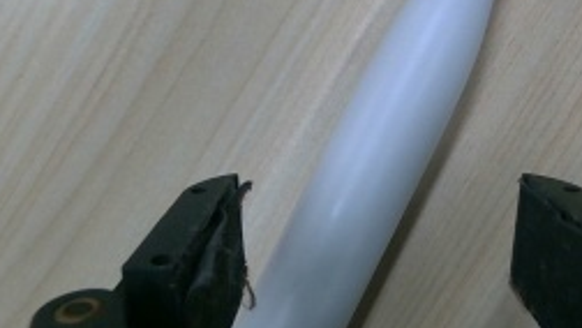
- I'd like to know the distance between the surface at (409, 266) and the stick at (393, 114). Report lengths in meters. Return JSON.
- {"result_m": 0.041}
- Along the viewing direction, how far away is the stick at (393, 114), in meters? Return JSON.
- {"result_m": 0.122}
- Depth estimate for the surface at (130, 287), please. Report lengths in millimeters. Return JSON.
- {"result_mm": 69}
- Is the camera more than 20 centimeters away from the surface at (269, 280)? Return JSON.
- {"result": false}
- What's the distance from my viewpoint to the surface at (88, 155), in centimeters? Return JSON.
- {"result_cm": 16.0}
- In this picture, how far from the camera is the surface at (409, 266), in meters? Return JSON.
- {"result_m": 0.131}
